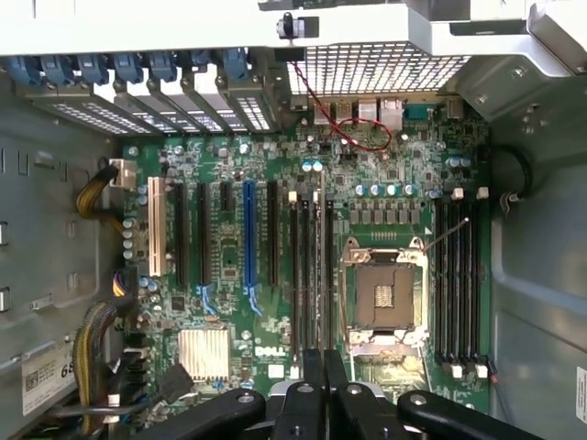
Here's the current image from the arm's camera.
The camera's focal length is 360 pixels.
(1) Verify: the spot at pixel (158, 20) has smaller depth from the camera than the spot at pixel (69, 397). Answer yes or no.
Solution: yes
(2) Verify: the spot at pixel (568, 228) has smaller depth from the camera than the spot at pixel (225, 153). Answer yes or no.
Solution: yes
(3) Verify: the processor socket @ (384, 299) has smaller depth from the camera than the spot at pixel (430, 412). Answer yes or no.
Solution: no
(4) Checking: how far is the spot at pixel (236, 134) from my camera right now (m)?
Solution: Approximately 0.320m.
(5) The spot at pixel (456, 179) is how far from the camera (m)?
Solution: About 0.311m.
